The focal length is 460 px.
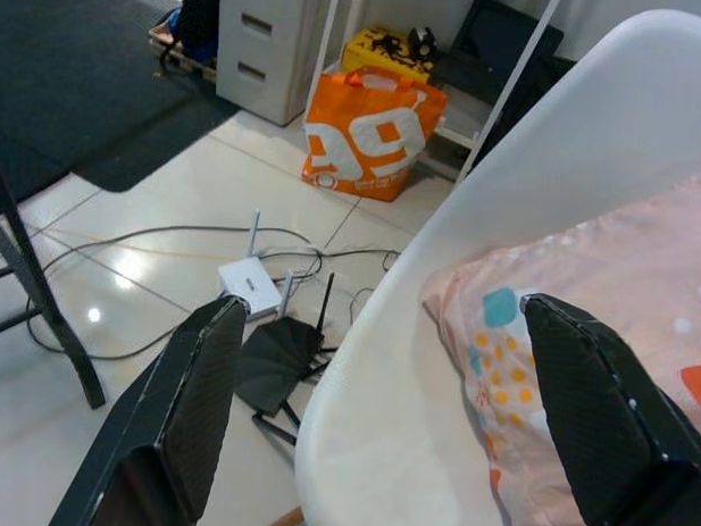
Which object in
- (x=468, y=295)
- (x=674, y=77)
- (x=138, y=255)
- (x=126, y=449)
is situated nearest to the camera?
(x=126, y=449)

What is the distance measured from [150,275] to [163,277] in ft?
0.09

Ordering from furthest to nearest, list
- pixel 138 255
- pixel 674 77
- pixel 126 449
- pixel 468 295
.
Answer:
pixel 138 255 > pixel 468 295 > pixel 674 77 > pixel 126 449

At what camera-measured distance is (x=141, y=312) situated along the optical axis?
0.99 meters

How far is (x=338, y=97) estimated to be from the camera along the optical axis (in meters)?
1.18

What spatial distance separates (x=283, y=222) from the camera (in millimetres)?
1247

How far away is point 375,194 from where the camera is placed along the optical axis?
1.37m

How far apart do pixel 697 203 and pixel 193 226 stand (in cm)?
102.2

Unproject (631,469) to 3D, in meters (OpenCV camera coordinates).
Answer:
(0.044, 0.032, 0.071)

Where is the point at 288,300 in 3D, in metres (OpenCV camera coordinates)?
(-0.138, 0.083, 1.028)

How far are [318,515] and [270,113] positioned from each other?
4.126 feet

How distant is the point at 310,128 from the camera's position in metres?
1.26

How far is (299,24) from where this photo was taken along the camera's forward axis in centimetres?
125.9

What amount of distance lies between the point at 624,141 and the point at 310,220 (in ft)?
2.88

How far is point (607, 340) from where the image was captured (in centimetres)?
8.5

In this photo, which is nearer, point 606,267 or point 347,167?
point 606,267

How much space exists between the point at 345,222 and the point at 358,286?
222 millimetres

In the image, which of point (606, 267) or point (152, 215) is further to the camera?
point (152, 215)

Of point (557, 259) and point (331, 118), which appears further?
point (331, 118)

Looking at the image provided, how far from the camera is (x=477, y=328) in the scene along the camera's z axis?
56.5 centimetres

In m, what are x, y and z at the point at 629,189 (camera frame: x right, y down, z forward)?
(0.311, -0.082, 0.512)

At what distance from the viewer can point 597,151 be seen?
1.661ft

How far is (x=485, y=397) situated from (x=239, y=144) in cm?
111.9
